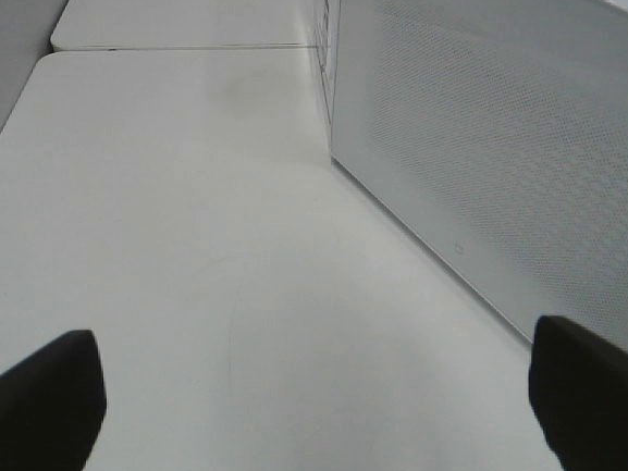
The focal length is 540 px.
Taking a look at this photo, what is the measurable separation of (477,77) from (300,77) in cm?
34.4

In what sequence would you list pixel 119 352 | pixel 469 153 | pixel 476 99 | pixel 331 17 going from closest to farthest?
pixel 476 99 → pixel 469 153 → pixel 119 352 → pixel 331 17

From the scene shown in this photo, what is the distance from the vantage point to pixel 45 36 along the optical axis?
68.2cm

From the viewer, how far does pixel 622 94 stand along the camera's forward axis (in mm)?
265

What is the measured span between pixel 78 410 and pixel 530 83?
28.8cm

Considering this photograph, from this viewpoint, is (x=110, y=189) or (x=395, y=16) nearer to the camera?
(x=395, y=16)

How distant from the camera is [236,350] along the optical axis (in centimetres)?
40.7

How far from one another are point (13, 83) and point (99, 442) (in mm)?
436

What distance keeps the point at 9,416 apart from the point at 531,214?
32.6cm

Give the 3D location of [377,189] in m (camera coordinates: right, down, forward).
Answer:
(0.059, -0.042, 0.496)

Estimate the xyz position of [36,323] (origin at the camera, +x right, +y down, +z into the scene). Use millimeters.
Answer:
(-213, 68, 418)

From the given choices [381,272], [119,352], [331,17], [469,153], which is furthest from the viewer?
[331,17]

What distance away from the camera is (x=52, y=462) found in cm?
10.1

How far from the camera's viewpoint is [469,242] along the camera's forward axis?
416mm

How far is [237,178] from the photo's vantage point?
529 millimetres

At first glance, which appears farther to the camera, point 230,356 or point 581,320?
point 230,356

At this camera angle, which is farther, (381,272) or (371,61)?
(381,272)

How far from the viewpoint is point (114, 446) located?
14.17 inches

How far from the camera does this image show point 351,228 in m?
0.489

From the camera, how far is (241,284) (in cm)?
44.6

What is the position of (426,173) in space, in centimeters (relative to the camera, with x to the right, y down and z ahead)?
(8.9, -4.9, 42.3)

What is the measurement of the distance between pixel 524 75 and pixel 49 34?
2.066ft

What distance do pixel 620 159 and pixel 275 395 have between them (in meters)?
0.262
